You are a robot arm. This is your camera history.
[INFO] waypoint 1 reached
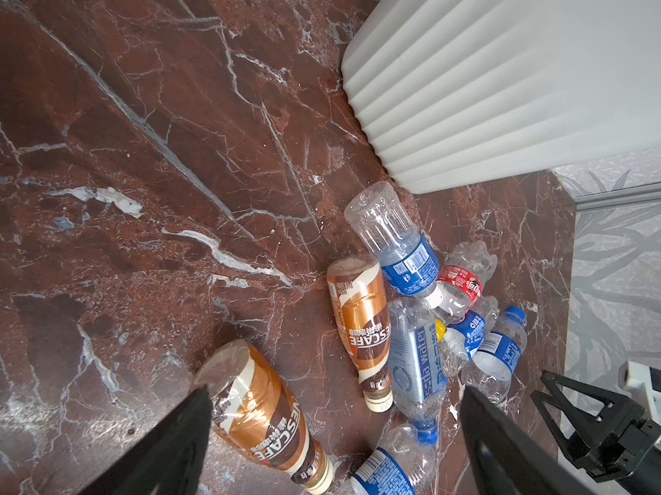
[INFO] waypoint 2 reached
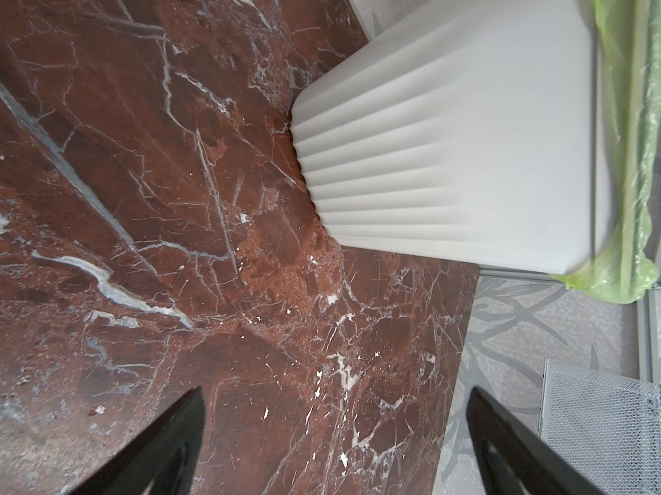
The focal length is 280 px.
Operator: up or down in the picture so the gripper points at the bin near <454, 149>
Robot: up
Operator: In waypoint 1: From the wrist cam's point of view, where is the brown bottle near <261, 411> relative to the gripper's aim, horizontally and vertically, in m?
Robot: left 0.054; down 0.110
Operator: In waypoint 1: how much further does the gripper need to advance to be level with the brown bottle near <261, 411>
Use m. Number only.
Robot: 0.075
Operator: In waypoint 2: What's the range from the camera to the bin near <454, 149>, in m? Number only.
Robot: 0.207
